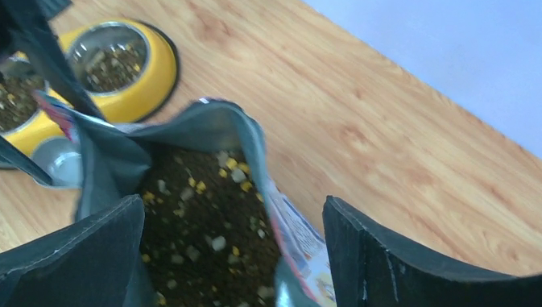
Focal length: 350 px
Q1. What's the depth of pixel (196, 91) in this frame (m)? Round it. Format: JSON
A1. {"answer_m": 0.57}

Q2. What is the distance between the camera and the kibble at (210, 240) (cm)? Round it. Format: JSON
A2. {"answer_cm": 37}

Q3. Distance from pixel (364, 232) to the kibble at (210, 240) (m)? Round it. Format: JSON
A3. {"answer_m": 0.29}

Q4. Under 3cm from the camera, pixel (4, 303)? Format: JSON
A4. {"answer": false}

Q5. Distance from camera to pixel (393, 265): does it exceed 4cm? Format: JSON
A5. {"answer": true}

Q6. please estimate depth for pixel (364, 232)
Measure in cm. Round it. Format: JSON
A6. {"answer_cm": 10}

